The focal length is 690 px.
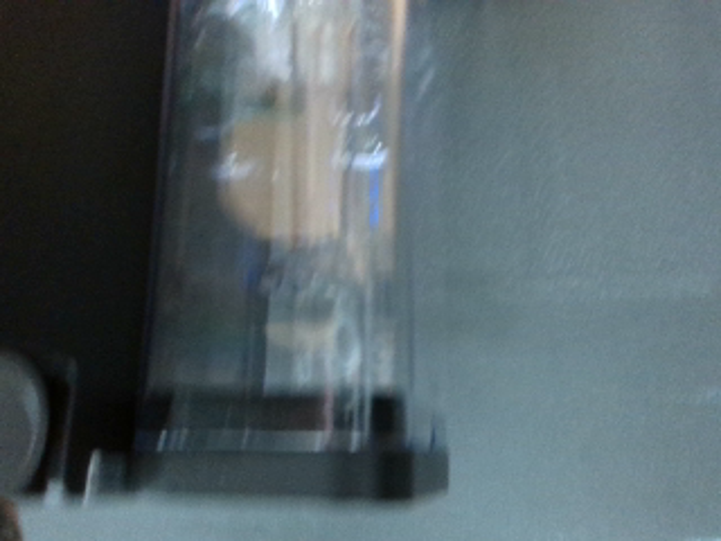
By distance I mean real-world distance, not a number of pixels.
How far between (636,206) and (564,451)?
139 millimetres

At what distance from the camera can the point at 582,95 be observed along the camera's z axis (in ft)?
1.339

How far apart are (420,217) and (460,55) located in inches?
4.37

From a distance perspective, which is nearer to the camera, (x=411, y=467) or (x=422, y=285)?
(x=411, y=467)

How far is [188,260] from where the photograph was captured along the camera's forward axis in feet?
0.649

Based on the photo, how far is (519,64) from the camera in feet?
1.390

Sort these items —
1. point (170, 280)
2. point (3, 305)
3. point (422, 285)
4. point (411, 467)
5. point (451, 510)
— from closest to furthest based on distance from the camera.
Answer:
point (3, 305) → point (411, 467) → point (170, 280) → point (451, 510) → point (422, 285)

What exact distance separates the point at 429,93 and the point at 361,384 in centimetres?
29.9

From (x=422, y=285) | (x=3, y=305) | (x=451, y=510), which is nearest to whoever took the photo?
(x=3, y=305)

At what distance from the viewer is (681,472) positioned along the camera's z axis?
1.104 feet

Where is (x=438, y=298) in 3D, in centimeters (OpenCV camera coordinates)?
(3.8, 1.7, 39.2)

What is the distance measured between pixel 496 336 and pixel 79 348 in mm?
249

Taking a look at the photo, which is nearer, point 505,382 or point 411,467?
point 411,467

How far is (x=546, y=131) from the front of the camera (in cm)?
40.7

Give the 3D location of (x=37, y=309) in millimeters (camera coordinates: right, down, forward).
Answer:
(-79, 10, 163)

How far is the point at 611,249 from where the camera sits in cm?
37.7

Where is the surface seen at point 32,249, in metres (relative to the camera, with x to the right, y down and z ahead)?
(-0.080, -0.005, 0.164)

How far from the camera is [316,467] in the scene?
16.6 cm

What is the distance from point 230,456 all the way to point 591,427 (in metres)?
0.235

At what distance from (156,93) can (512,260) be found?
0.231 m

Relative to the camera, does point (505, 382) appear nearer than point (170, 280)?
No

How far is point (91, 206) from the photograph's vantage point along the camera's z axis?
0.183 metres

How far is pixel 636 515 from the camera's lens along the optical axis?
0.336m
